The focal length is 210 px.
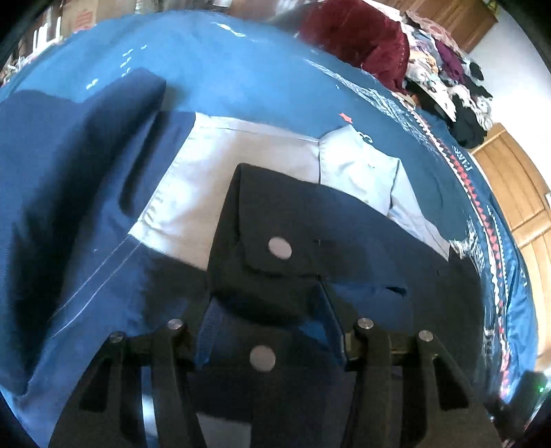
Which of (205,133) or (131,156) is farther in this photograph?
(205,133)

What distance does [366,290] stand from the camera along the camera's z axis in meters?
0.148

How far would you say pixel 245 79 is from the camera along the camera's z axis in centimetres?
23.1

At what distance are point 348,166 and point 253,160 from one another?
118mm

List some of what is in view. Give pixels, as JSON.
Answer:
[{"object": "navy jacket", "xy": [362, 241]}]

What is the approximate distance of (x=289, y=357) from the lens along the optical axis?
119 mm

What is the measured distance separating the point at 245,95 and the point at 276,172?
4.78 inches

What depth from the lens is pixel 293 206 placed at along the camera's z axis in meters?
0.162

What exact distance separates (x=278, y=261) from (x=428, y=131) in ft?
3.234

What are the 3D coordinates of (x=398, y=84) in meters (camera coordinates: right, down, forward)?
(0.783, -0.912, 0.906)

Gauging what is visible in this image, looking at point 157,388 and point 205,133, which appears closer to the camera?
point 157,388

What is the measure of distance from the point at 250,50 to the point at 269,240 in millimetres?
393

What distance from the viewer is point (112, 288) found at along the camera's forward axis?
0.296ft

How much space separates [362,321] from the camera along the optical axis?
7.3 cm

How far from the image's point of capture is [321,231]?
0.522 ft

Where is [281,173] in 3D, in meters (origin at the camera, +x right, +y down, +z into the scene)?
(0.008, -0.050, 0.178)

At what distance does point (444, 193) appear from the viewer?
35.6 centimetres

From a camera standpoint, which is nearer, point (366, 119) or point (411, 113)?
point (366, 119)
